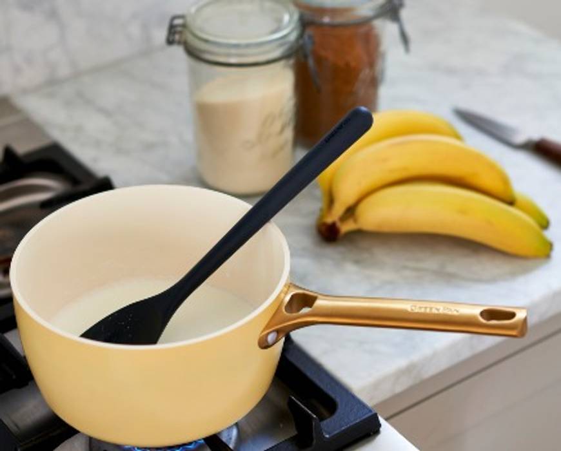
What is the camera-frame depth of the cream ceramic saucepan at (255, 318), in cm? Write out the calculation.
Opposite edges: (106, 441), (521, 308)
True size parallel to the image plane ≈ 32.9 cm
Size in the image = √((521 − 106)² + (441 − 308)²) = 436 px
Focal length ≈ 1640 px
Depth = focal length × true size ÷ size in the image = 1640 × 32.9 ÷ 436 = 123.8 cm
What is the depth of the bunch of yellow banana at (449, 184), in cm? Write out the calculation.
Opposite edges: (321, 194), (547, 215)
True size parallel to the image plane ≈ 21.6 cm
Size in the image = √((547 − 321)² + (215 − 194)²) = 227 px
Depth = focal length × true size ÷ size in the image = 1640 × 21.6 ÷ 227 = 156.1 cm
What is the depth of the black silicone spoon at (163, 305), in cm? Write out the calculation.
Opposite edges: (104, 342), (373, 119)
True size parallel to the image plane ≈ 27.2 cm
Size in the image = √((373 − 104)² + (342 − 119)²) = 349 px
Depth = focal length × true size ÷ size in the image = 1640 × 27.2 ÷ 349 = 127.8 cm
